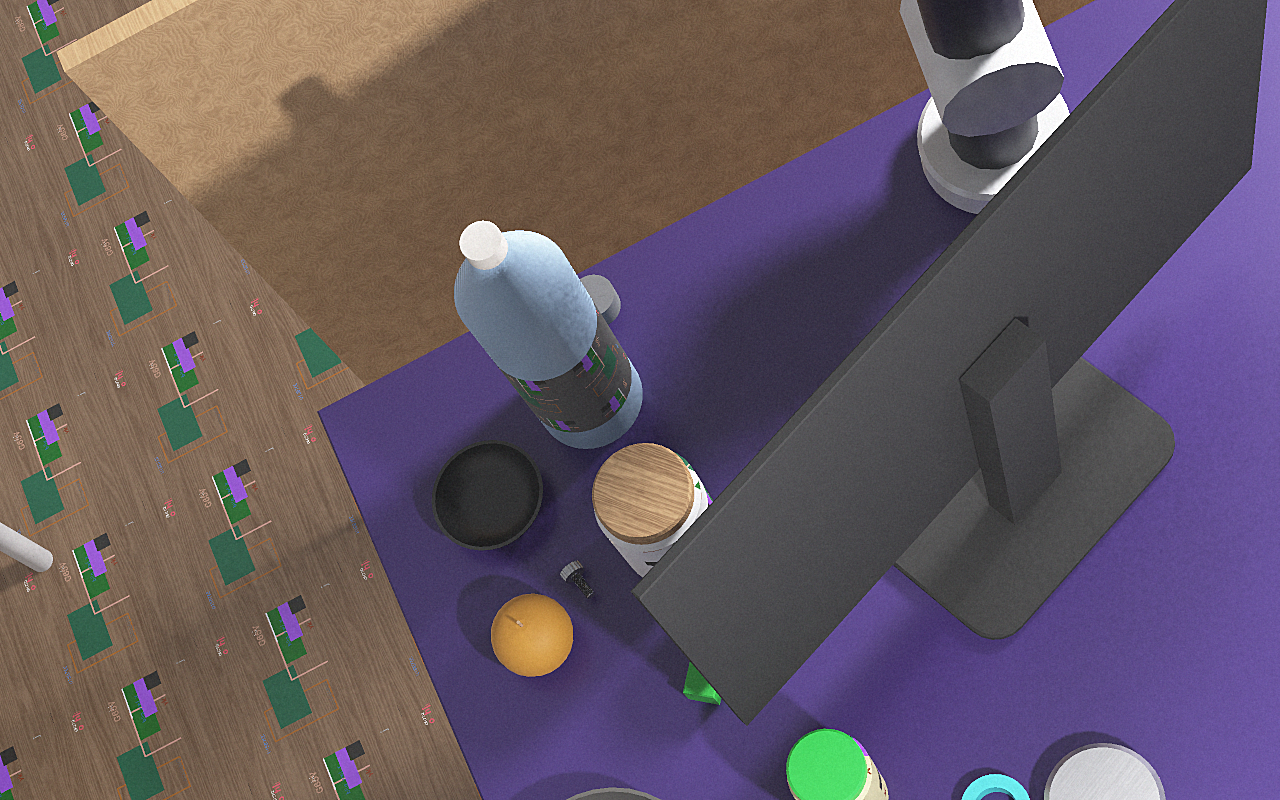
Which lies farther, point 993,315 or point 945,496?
point 945,496

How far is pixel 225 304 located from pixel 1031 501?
4.265ft

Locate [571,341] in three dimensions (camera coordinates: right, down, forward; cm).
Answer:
(-5.0, -4.3, 154.1)

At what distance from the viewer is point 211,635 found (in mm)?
2443

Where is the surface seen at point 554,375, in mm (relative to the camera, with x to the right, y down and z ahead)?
(-64, -18, 1568)

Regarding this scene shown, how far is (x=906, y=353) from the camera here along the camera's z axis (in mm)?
1265

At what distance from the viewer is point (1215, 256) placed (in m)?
1.652

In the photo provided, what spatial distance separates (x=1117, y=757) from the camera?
1.501 metres

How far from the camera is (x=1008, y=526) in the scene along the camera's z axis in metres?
1.603

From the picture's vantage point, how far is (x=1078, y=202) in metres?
1.326

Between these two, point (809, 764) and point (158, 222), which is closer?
point (809, 764)

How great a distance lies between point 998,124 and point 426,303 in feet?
2.293

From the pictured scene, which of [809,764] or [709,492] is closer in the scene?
[809,764]

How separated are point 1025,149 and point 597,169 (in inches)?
18.84

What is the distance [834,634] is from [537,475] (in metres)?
0.271

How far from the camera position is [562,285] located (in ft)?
4.925

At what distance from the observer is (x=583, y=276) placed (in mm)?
1771
